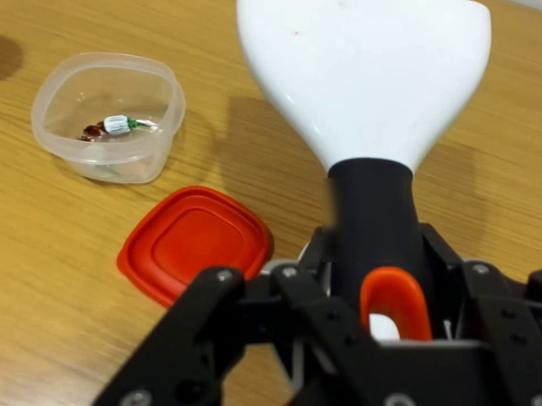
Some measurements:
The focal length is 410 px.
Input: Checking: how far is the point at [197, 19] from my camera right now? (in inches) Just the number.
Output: 21.7
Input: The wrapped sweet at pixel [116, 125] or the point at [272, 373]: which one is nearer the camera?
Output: point at [272, 373]
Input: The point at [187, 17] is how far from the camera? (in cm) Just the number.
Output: 55.1
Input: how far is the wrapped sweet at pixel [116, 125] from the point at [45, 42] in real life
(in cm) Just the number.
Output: 18.4
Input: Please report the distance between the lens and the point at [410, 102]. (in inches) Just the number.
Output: 7.0
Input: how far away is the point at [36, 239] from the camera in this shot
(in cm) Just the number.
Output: 36.9
